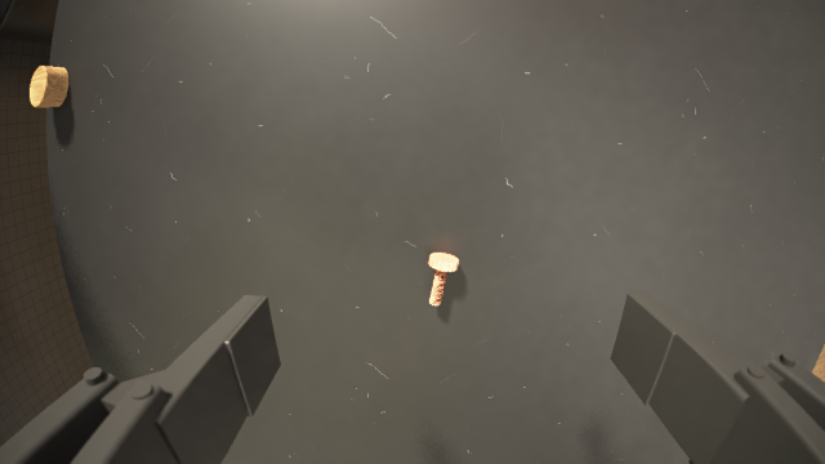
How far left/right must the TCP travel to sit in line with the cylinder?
26.8cm to the left

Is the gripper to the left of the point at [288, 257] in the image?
no

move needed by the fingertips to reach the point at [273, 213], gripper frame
8.6cm to the left, 1.6cm up, 8.7cm forward

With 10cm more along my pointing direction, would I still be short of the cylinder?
no

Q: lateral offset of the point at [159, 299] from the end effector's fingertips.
18.5cm to the left

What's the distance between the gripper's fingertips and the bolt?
7.2cm

